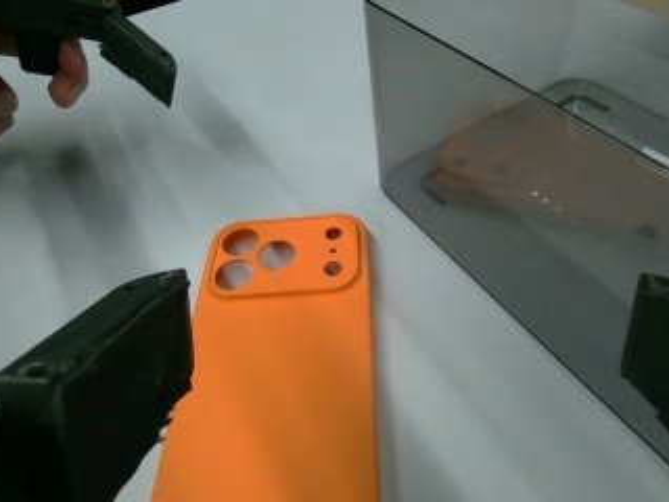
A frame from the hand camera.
Comparing how far the case at [279, 367] and the surface at [542, 63] are from the camera, the nearer is the case at [279, 367].
The distance from the camera to the surface at [164, 216] comes out to 252 millimetres.
In terms of distance to the camera, between the surface at [578, 193] and the surface at [285, 454] the larger belongs to the surface at [285, 454].
